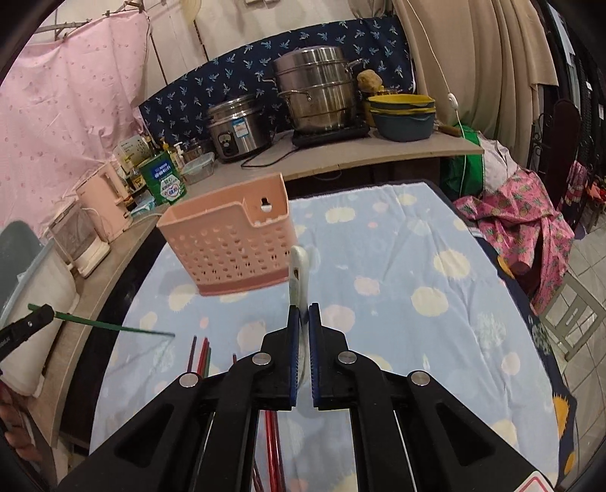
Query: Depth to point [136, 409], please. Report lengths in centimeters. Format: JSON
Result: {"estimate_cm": 21.9}
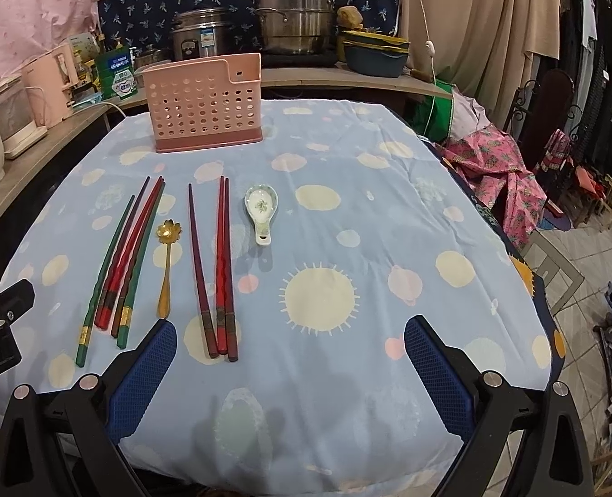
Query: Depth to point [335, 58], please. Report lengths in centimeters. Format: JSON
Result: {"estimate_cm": 83.0}
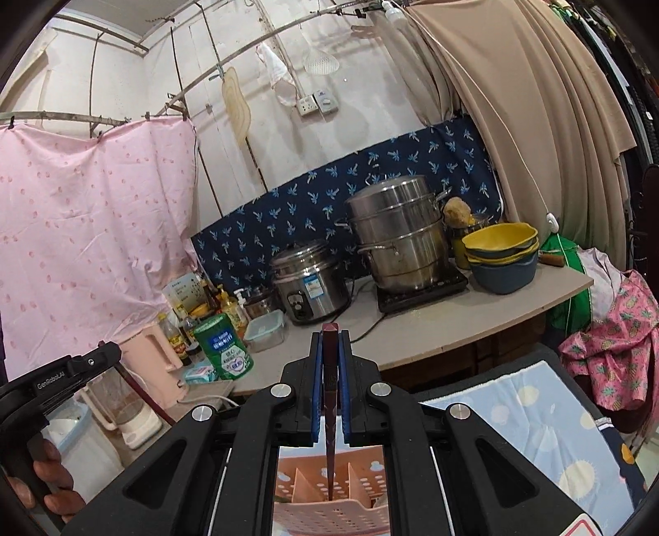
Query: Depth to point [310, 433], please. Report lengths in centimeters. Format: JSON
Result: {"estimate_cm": 6.5}
